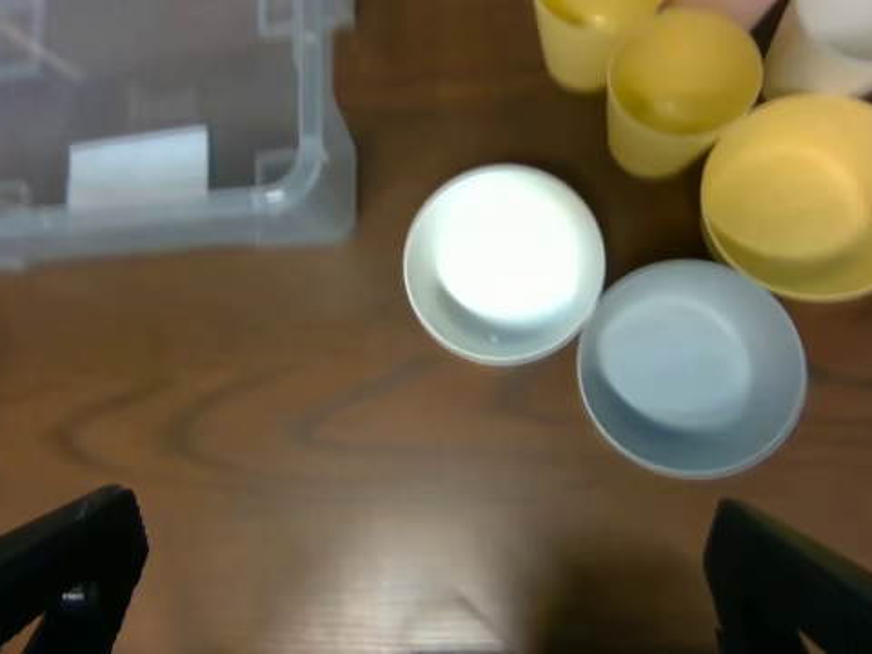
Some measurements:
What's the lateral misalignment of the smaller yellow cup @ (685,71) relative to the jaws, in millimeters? My estimate is 148 mm to the right.
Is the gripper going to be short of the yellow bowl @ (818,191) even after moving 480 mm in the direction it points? No.
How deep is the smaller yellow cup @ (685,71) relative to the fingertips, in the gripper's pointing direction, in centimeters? The smaller yellow cup @ (685,71): 28.4 cm.
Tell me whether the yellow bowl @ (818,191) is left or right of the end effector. Easy: right.
